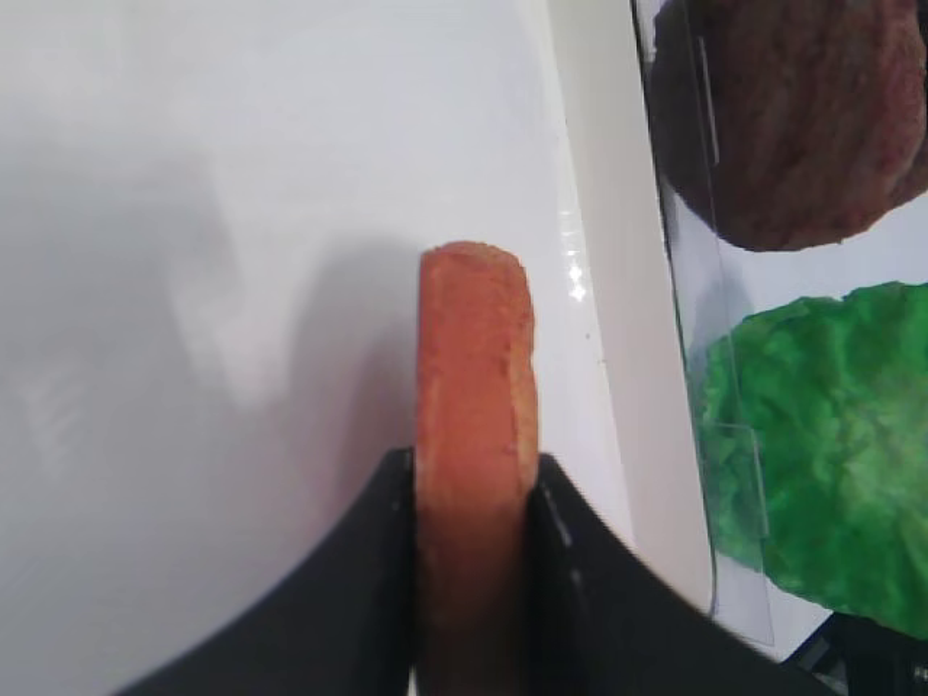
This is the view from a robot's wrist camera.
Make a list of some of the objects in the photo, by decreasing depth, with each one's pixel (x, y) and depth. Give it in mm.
clear plastic container: [718, 284]; 274 mm
green lettuce leaf: [817, 409]; 238 mm

